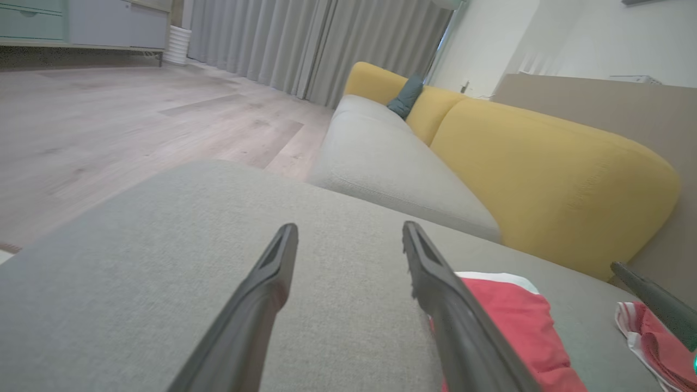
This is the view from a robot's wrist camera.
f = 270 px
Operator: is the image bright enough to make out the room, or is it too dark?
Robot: It's bright enough, with the room evenly lit and easy to make out, though a bit washed out.
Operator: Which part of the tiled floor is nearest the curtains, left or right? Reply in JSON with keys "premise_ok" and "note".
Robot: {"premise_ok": false, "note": "The floor isn't tiled, it has wood-look planks."}
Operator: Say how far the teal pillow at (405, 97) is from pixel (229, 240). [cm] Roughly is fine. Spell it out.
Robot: two hundred forty-four centimetres
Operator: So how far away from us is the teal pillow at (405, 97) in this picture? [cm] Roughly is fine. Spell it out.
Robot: two hundred forty centimetres
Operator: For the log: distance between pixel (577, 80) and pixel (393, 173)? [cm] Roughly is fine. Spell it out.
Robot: one hundred four centimetres
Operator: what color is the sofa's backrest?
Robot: The sofa's backrest is yellow.
